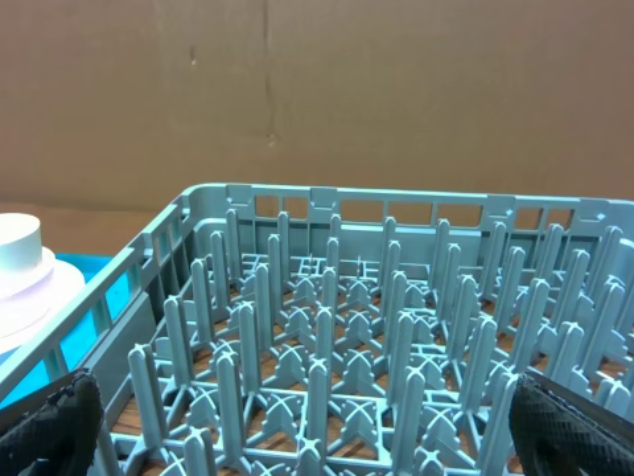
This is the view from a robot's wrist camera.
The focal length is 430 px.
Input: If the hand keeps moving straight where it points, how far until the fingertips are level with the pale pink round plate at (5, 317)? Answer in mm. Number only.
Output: 227
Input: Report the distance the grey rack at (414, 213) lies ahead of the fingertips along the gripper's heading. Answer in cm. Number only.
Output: 38.8
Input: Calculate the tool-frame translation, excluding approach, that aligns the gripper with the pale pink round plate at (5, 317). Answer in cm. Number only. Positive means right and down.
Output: (-25.6, 14.3)
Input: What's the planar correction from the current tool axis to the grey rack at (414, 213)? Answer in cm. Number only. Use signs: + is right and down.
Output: (12.3, 10.9)
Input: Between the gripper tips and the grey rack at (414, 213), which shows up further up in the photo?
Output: the grey rack at (414, 213)
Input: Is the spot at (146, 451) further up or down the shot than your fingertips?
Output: down
